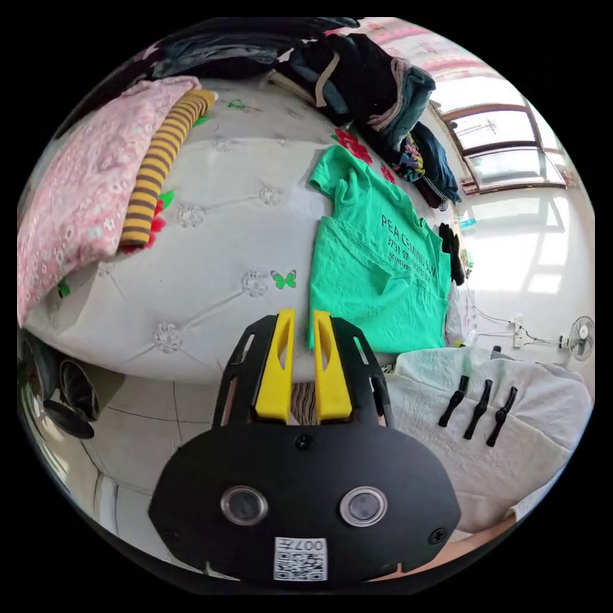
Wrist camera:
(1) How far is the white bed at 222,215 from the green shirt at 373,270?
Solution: approximately 0.290 m
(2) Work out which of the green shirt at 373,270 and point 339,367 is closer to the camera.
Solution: point 339,367
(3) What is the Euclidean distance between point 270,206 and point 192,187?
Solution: approximately 0.119 m
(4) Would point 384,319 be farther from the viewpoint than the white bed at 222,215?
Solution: yes
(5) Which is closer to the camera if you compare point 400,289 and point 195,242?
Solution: point 195,242
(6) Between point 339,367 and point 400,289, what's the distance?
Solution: approximately 0.390 m
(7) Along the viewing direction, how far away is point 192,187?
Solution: approximately 0.162 m
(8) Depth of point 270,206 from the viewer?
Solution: approximately 0.225 m
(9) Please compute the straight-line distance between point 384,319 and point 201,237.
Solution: approximately 0.361 m
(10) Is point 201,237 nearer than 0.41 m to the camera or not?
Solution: yes
